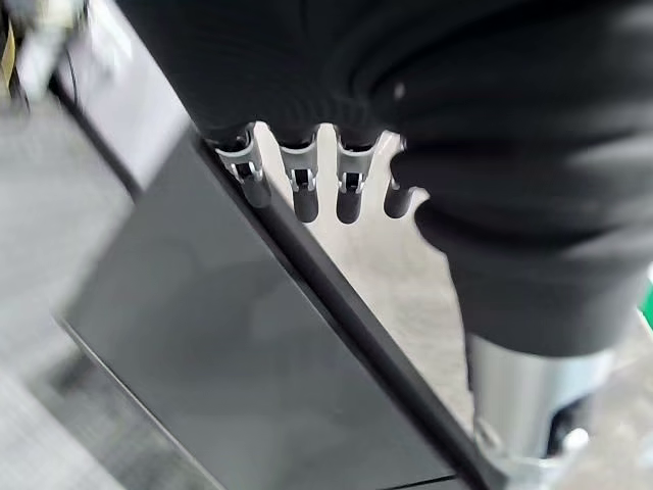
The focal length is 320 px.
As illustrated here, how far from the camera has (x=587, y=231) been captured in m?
0.058

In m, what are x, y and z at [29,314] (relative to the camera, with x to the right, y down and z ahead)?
(-0.526, 0.085, 0.550)

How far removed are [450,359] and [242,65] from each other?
1.005 ft

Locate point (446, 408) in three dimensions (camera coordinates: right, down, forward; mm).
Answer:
(117, 148, 331)

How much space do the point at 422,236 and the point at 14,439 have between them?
0.682 m

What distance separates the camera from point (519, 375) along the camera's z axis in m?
0.084

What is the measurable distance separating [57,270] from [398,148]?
27.55 inches

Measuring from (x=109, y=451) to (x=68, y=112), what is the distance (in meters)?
0.793

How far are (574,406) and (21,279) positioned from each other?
0.786 metres

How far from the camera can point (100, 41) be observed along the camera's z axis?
0.771 m

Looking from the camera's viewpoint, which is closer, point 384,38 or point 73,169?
point 384,38

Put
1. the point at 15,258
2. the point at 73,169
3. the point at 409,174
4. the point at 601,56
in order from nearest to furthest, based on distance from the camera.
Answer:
the point at 601,56
the point at 409,174
the point at 15,258
the point at 73,169

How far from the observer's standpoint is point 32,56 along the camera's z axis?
732mm

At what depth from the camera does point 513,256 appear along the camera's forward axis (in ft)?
0.208

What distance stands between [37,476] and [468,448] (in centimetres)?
60.8

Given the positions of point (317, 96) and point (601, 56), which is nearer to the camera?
point (601, 56)

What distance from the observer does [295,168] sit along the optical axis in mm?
144

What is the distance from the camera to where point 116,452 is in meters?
0.554

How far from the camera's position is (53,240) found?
0.639 metres

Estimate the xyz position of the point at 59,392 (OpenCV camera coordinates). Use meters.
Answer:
(-0.458, 0.212, 0.533)

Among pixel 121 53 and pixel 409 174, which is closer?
pixel 409 174

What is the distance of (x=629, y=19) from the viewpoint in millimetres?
40

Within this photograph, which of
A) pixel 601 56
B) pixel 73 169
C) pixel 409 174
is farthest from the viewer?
pixel 73 169
